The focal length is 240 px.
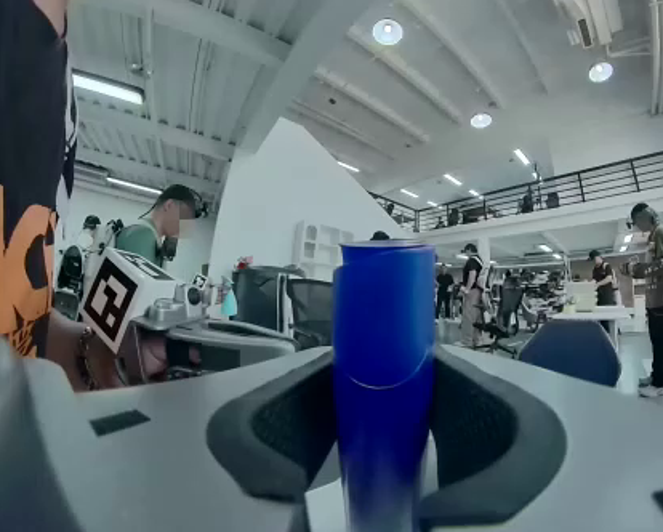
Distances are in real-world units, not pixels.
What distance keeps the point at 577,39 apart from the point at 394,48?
3.79 metres

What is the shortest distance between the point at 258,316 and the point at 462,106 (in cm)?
711.3

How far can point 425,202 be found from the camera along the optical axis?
842.4 centimetres

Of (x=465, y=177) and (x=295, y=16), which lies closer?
(x=295, y=16)

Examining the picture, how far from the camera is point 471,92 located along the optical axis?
4.57 m

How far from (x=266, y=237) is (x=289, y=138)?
1740 millimetres

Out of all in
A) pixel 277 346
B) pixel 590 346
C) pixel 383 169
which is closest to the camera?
pixel 277 346

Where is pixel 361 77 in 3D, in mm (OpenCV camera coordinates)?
(536, -4758, 5018)

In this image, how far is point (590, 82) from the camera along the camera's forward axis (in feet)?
8.20

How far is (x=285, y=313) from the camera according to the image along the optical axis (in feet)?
8.04

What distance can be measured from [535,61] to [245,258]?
6.79m

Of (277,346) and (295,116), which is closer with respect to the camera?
(277,346)

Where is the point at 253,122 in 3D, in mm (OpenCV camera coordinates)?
(-826, -1367, 2154)

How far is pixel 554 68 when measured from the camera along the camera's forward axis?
275.8cm

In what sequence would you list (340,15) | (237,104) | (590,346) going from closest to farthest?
(590,346) → (340,15) → (237,104)

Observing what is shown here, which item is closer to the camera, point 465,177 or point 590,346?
point 590,346

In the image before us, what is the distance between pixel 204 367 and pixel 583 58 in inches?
274.80

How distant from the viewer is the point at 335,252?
14.061ft

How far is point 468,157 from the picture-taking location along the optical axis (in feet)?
20.03

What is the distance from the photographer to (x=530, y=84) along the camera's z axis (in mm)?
3590

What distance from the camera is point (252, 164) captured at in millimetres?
3011

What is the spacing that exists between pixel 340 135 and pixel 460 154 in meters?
4.02

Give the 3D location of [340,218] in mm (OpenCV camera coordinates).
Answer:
(148, -873, 4458)
